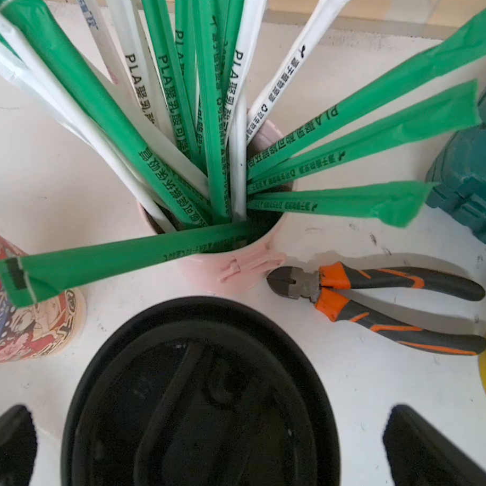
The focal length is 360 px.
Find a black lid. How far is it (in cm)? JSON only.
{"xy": [200, 454], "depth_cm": 10.2}
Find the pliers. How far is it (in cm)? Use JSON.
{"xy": [296, 284], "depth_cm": 28.3}
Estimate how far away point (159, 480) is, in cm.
10.1
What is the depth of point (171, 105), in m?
0.20
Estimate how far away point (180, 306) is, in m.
0.12
